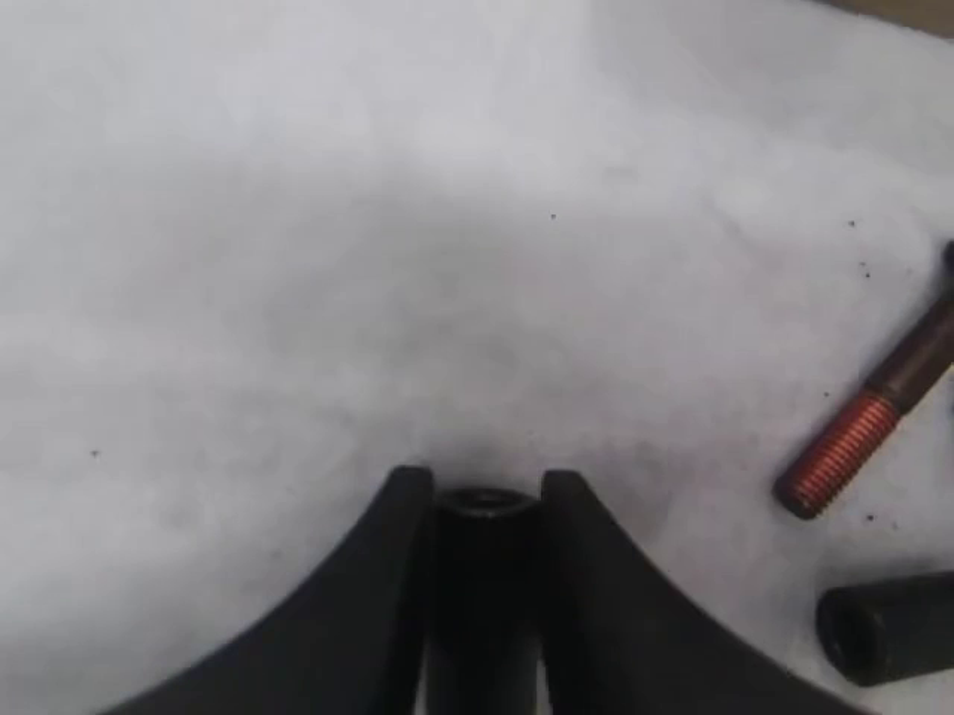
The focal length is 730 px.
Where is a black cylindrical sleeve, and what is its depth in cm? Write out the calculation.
Position in the image: (480, 598)
Opposite edges: (434, 600), (539, 603)
Apparent span = sqrt((539 - 434)^2 + (603 - 600)^2) = 105 px
Actual span ≈ 1.5 cm
Distance from the camera = focal length * actual span / apparent span = 730 * 1.5 / 105 = 10.4 cm
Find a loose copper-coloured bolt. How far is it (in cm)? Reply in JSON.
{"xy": [880, 419], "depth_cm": 14.2}
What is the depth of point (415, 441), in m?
0.126
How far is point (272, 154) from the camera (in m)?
0.121
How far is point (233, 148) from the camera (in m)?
0.119
